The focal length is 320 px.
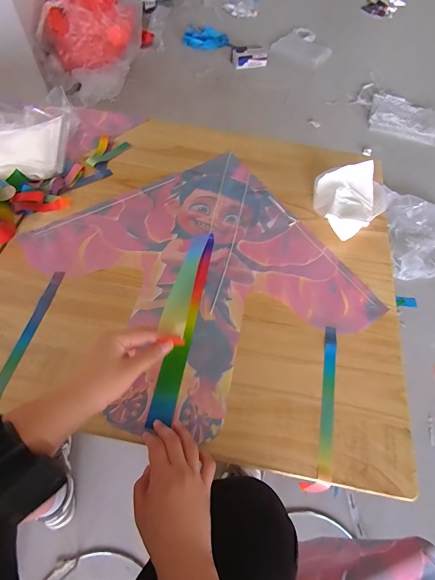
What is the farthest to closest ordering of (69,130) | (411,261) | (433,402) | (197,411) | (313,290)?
(411,261) > (433,402) > (69,130) > (313,290) > (197,411)

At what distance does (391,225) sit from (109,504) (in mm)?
1388

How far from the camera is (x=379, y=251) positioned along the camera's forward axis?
657mm

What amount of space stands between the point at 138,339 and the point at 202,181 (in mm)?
456

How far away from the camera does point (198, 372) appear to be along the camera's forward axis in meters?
0.519

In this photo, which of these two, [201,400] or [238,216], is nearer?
[201,400]

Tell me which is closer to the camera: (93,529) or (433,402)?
(93,529)

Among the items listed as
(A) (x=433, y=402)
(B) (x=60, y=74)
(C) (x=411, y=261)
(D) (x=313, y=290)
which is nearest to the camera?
(D) (x=313, y=290)

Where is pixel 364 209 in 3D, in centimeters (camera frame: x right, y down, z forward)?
(30.5, -16.8, 65.6)

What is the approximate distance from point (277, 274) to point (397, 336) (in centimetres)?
24.2

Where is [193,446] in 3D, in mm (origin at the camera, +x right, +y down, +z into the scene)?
(-32, 214, 432)

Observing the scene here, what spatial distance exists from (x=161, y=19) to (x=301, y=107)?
1.208 m

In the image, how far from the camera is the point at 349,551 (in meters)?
0.537

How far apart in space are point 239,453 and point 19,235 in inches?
22.64

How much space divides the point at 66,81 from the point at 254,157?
1.409m

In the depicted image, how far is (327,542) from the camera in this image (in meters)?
0.611

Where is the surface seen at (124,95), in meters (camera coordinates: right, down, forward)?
(-0.517, -1.075, 1.745)

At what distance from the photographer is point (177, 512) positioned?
1.200 feet

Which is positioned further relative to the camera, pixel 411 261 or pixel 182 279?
pixel 411 261

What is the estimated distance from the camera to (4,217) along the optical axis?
63.9 cm

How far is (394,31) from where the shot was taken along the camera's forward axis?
200.7cm

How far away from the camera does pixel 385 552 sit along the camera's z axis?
49.3 centimetres

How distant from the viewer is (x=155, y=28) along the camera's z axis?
2.048 metres
